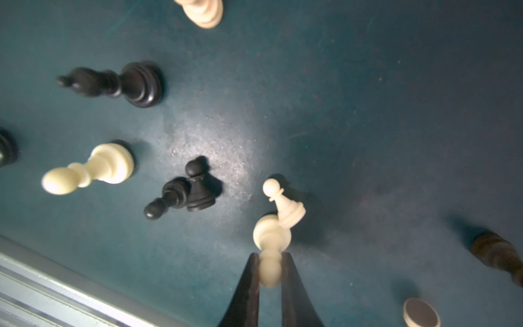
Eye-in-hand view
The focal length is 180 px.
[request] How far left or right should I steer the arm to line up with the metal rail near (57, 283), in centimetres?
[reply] 16.0 centimetres to the left.
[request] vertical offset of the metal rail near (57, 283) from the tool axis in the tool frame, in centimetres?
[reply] 5.3 centimetres down.
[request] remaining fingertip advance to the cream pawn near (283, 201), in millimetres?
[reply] About 15 millimetres.
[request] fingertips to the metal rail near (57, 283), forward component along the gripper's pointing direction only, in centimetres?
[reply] About 2.3 centimetres.
